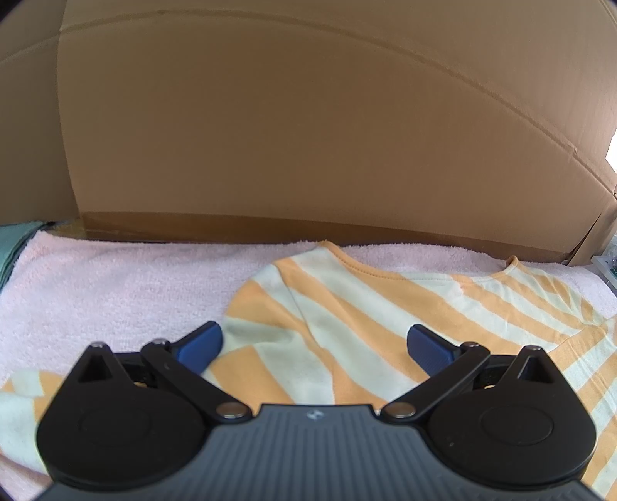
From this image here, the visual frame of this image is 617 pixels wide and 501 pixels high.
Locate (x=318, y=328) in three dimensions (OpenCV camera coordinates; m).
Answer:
(0.001, 0.040, 0.155)

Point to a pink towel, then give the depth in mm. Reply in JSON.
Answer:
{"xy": [96, 293], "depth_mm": 140}

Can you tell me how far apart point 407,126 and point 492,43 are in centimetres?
10.0

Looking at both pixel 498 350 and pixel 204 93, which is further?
pixel 498 350

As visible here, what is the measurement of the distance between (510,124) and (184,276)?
0.277 metres

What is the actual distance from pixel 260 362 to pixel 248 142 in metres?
0.129

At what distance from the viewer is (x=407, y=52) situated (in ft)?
0.458

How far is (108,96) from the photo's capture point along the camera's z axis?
11.9 centimetres

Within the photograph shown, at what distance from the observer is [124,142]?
14.4 centimetres

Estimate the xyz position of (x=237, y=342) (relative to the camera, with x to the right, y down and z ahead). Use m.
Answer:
(-0.041, 0.045, 0.141)

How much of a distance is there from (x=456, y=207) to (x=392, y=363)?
161 mm

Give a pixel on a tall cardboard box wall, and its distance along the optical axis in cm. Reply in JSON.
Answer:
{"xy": [309, 135], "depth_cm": 17.1}

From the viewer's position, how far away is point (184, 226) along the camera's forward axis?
0.200m

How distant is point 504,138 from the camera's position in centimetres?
19.1

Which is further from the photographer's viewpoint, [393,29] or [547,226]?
[547,226]

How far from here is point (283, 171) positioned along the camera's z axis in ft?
0.611

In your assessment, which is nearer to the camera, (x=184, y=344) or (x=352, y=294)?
(x=184, y=344)

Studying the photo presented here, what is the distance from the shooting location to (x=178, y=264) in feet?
0.588

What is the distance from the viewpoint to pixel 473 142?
0.191 m
